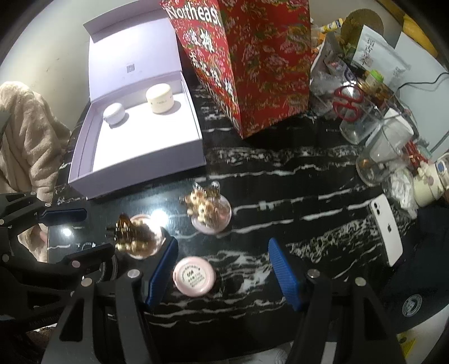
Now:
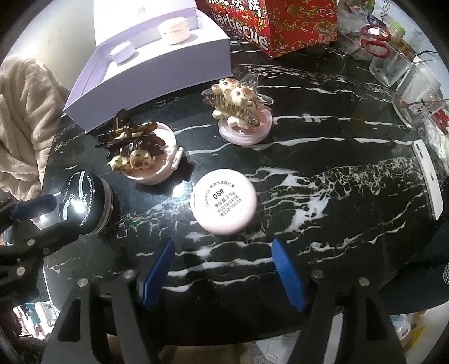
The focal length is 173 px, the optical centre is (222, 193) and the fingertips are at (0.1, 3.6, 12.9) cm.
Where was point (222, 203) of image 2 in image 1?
[192, 279]
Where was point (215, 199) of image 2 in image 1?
[188, 277]
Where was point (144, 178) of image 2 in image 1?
[141, 257]
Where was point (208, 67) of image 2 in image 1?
[185, 161]
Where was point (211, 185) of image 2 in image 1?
[185, 268]
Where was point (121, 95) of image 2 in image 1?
[117, 179]
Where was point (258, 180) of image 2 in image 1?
[218, 260]
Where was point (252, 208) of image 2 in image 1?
[212, 282]
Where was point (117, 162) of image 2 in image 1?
[122, 248]
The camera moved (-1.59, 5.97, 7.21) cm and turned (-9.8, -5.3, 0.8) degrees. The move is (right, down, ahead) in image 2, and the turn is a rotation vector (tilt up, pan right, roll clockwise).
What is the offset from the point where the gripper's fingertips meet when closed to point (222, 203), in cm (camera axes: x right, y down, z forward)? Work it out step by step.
Same point in image 1: (192, 279)
Lens distortion: too large to triangulate
Depth by eye ≈ 12.2 cm
Right of the camera = (x - centre x) · depth / focal length = (222 - 222) · 12.2 / 173 = 0.0 cm
Down from the camera = (y - centre y) · depth / focal length = (203 - 193) · 12.2 / 173 = 0.7 cm
Offset = (right, down, depth) - fingertips = (0.0, 0.7, 12.2) - (0.1, 3.6, 12.9) = (-0.1, -2.9, -0.7) cm
If I closed now, would that point be between the fingertips? no
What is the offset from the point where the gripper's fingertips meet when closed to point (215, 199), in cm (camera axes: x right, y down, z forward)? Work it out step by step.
Same point in image 1: (188, 277)
Lens distortion: too large to triangulate
Depth by eye ≈ 12.3 cm
Right of the camera = (x - centre x) · depth / focal length = (215 - 222) · 12.3 / 173 = -0.5 cm
Down from the camera = (y - centre y) · depth / focal length = (199 - 193) · 12.3 / 173 = 0.4 cm
Offset = (right, down, depth) - fingertips = (-0.5, 0.4, 12.3) - (0.1, 3.6, 12.9) = (-0.6, -3.2, -0.6) cm
If I closed now, would that point be between the fingertips? no
